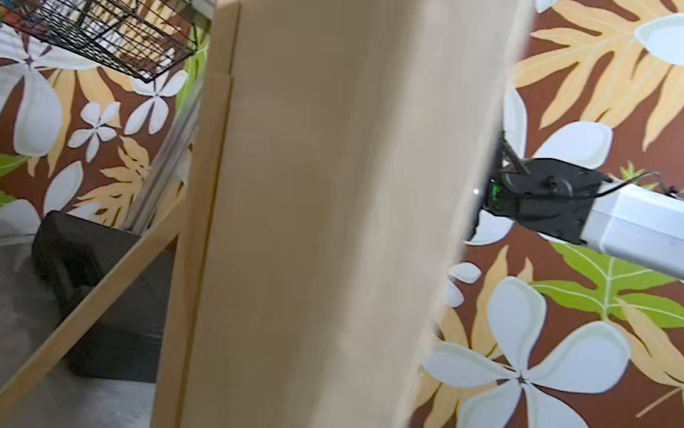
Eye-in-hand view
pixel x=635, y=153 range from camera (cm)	79
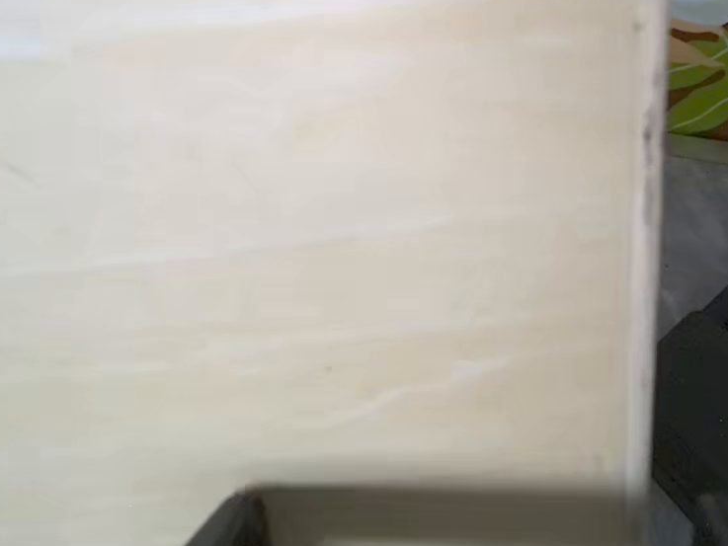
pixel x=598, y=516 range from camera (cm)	9
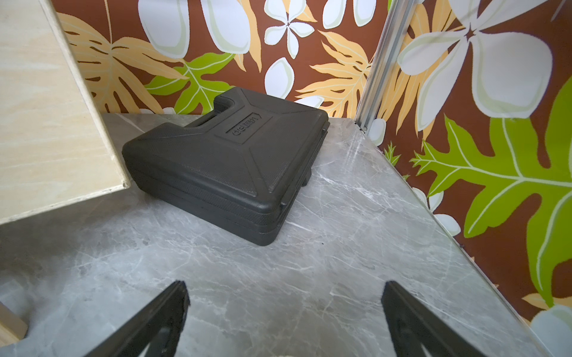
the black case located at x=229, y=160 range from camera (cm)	22
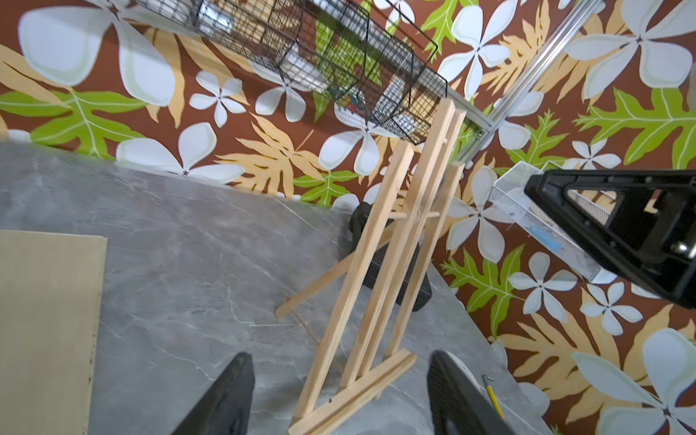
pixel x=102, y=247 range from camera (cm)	38
